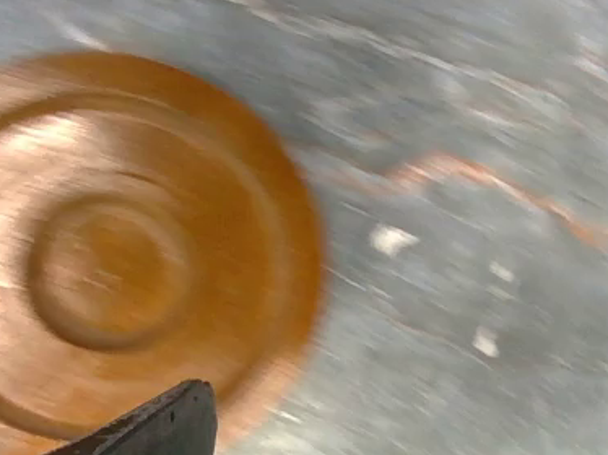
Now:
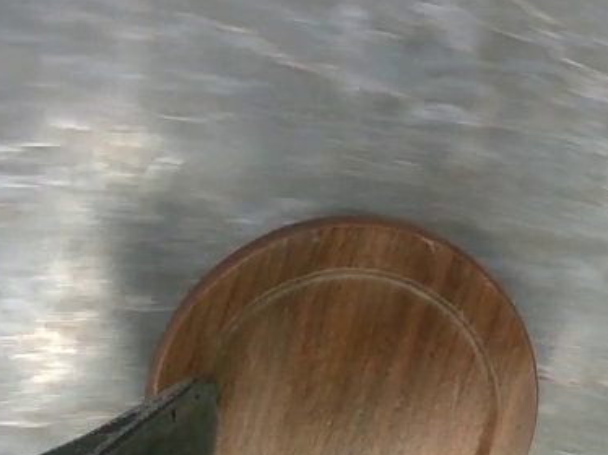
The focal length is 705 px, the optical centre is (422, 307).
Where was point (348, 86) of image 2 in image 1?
out of view
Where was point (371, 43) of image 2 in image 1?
out of view
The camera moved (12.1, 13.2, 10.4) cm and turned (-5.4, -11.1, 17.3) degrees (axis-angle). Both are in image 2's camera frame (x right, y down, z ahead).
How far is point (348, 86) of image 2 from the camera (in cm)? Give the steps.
Same point in image 1: out of view, so can't triangulate
Estimated depth: about 15.1 cm
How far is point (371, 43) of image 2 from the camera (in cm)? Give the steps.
Same point in image 1: out of view, so can't triangulate
Estimated depth: about 15.0 cm
